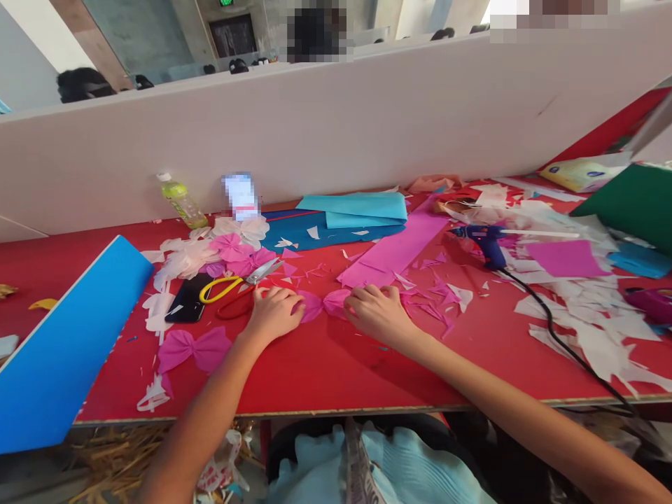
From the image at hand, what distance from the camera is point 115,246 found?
335 millimetres

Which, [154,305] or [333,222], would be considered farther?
[333,222]

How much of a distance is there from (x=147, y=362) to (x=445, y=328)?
19.98 inches

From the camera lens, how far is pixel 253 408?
0.277 meters

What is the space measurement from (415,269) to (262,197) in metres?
0.474

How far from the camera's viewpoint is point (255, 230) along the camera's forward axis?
0.550 metres

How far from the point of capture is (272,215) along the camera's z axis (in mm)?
586

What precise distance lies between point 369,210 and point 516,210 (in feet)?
0.991

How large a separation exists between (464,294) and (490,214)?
0.288 metres

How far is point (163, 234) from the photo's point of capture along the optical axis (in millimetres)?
571

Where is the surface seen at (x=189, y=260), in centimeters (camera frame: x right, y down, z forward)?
(-32.7, 2.6, 43.2)

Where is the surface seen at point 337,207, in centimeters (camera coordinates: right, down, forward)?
(-0.1, -15.9, 62.1)

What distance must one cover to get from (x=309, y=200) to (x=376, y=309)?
1.483 ft

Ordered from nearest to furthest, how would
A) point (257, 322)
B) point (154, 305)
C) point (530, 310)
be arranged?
1. point (257, 322)
2. point (154, 305)
3. point (530, 310)

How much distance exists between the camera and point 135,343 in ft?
1.075

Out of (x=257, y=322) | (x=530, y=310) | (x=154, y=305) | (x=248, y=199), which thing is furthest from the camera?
(x=248, y=199)

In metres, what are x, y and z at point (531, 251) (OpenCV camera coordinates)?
(0.361, -0.002, 0.532)

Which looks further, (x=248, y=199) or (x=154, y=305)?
(x=248, y=199)

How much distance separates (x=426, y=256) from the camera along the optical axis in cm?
53.2

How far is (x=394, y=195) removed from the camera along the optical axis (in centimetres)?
65.2

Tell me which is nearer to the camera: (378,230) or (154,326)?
(154,326)

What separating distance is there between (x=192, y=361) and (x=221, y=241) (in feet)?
1.102

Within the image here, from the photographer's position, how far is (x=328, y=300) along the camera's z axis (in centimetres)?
41.3
